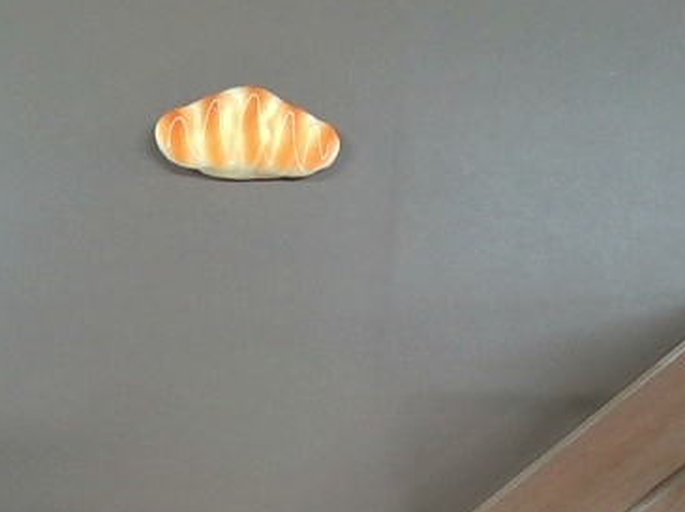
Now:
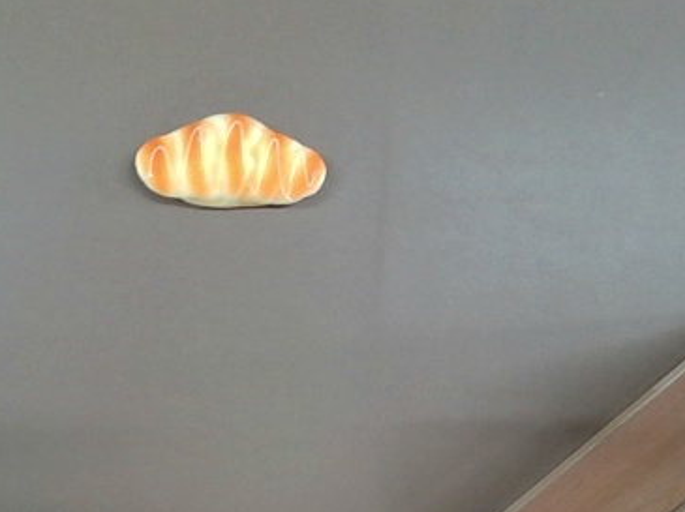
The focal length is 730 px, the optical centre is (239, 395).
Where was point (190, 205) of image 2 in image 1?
[207, 176]
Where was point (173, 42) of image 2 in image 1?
[193, 17]
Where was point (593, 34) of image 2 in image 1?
[604, 14]
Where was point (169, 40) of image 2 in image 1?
[189, 15]
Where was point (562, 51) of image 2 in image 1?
[572, 31]
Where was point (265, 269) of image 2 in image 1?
[279, 240]
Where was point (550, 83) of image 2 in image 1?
[561, 62]
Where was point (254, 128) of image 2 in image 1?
[270, 101]
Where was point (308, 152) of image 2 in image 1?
[322, 126]
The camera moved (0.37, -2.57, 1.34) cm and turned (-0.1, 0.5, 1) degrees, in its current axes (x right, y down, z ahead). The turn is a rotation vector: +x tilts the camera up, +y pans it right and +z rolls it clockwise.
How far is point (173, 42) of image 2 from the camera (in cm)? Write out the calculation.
Same point in image 1: (193, 17)
Lens distortion: small
Without the rotation = (193, 17) rotated by (0.1, -0.5, -1) degrees = (180, 16)
Parallax in y = 16 - 42 = -26 px
Pixels from centre = 16 - 395 = -379 px
Depth = (focal length × move down - pixels from centre × move ahead) / parallax = (730 × (-2.57) - (-379) × 1.34) / (-26) = (-1876.1 - (-507.86)) / (-26) = -1368.24 / (-26) = 52.6 cm
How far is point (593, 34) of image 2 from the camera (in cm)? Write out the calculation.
Same point in image 1: (604, 14)
Lens distortion: small
Without the rotation = (604, 14) rotated by (0.1, -0.5, -1) degrees = (590, 8)
Parallax in y = 8 - 34 = -26 px
Pixels from centre = 8 - 395 = -387 px
Depth = (focal length × move down - pixels from centre × move ahead) / parallax = (730 × (-2.57) - (-387) × 1.34) / (-26) = (-1876.1 - (-518.58)) / (-26) = -1357.52 / (-26) = 52.2 cm
